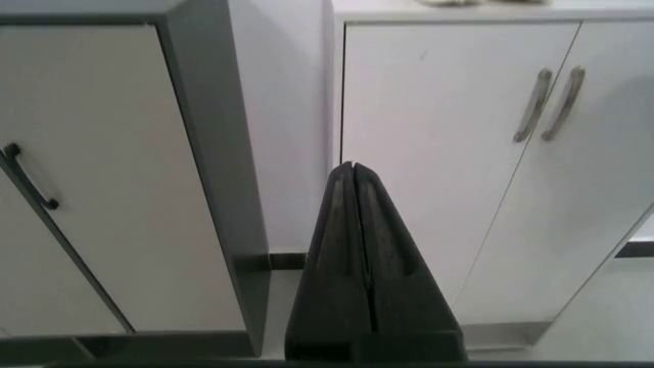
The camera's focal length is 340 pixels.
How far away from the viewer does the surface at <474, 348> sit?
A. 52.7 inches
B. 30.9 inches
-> B.
